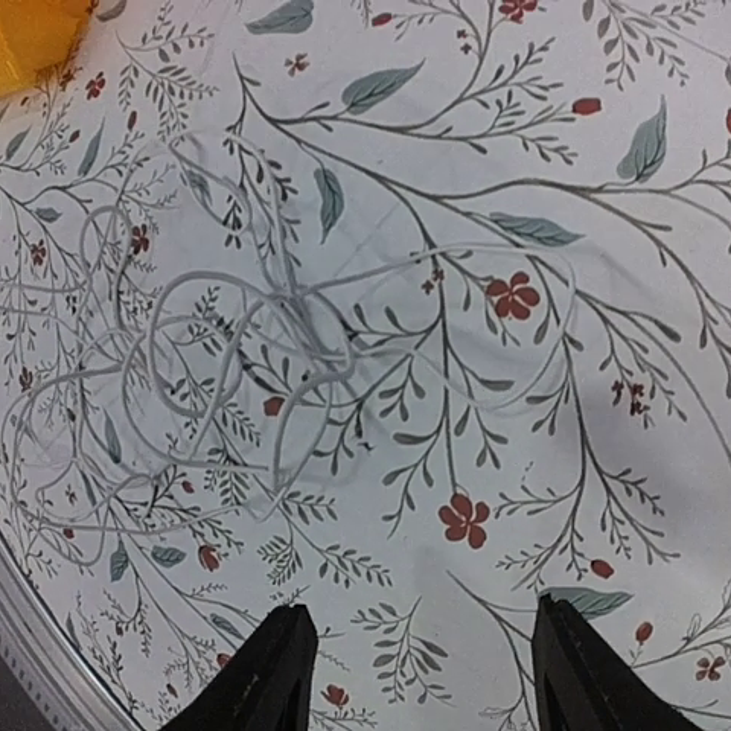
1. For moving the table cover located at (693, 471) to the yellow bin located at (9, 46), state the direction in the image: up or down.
up
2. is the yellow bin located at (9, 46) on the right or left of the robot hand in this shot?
left
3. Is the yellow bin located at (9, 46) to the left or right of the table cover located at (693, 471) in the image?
left
